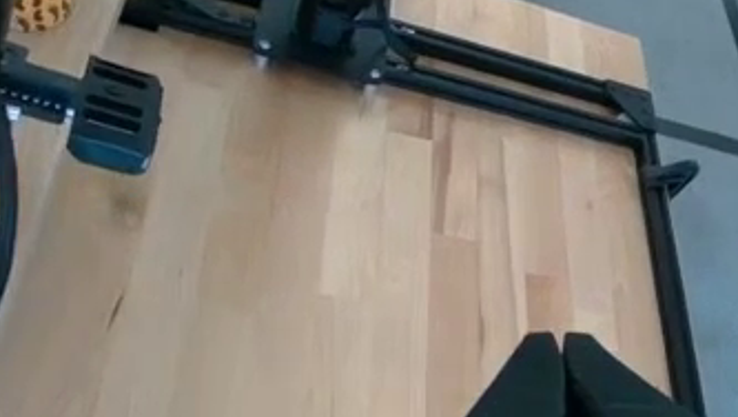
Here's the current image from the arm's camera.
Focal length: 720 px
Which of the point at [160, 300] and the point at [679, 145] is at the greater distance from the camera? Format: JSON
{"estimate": "point at [679, 145]"}
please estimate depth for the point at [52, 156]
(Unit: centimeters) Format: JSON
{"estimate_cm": 44}
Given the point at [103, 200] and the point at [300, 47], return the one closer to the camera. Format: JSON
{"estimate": "point at [103, 200]"}
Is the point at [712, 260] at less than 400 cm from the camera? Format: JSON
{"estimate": true}
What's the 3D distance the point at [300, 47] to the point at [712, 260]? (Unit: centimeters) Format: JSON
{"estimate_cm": 161}
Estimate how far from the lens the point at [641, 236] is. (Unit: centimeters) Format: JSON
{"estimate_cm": 73}
